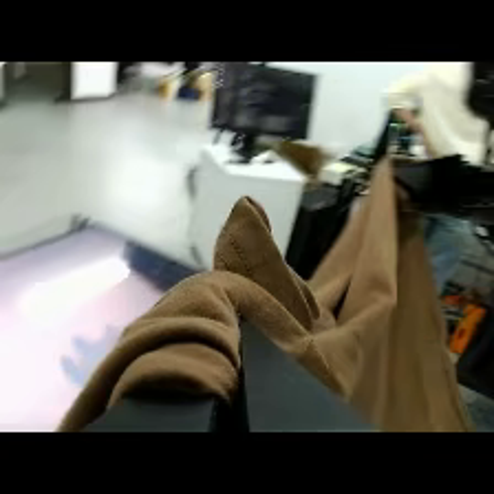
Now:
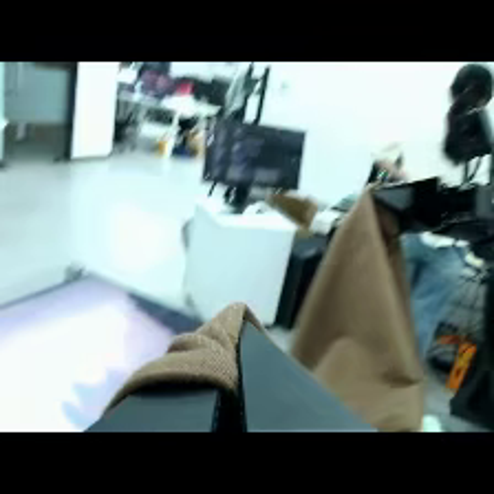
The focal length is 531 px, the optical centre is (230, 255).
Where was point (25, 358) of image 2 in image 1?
[28, 311]
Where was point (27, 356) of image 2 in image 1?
[31, 309]
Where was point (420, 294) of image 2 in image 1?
[429, 251]
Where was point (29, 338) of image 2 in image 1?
[33, 291]
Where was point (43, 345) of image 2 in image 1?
[46, 298]
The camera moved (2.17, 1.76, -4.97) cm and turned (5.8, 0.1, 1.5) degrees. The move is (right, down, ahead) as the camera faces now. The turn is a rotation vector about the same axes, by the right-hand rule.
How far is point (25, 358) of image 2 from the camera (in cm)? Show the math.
Match in image 1: (28, 311)
Lens distortion: small
Without the rotation = (28, 311) rotated by (-5.8, -0.1, -1.5) degrees = (26, 372)
Parallax in y = 372 - 358 = 14 px
Pixels from centre = 372 - 255 = 117 px
Depth = (focal length * move down - pixels from centre * move ahead) / parallax = (531 * 1.76 - 117 * (-4.97)) / 14 = (934.56 - (-581.49)) / 14 = 1516.05 / 14 = 108.3 cm
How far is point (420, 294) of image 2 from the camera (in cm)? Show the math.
Match in image 1: (429, 251)
Lens distortion: small
Without the rotation = (429, 251) rotated by (-5.8, -0.1, -1.5) degrees = (429, 300)
Parallax in x = 429 - 420 = 9 px, too small to triangulate
Depth ≈ 233.9 cm
